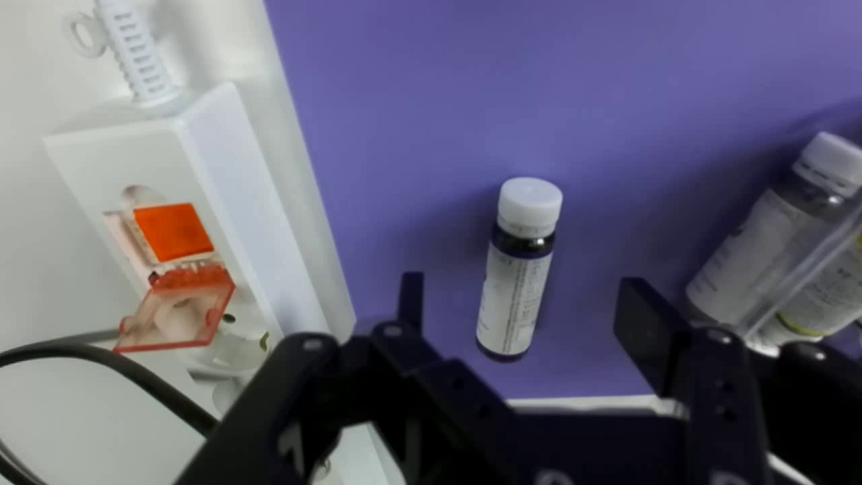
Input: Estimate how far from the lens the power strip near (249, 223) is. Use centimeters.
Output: About 17.4 centimeters
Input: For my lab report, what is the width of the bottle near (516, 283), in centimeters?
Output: About 2.4 centimeters
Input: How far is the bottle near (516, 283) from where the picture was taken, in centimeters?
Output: About 19.2 centimeters
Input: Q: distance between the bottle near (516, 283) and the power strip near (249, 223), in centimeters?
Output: About 10.1 centimeters
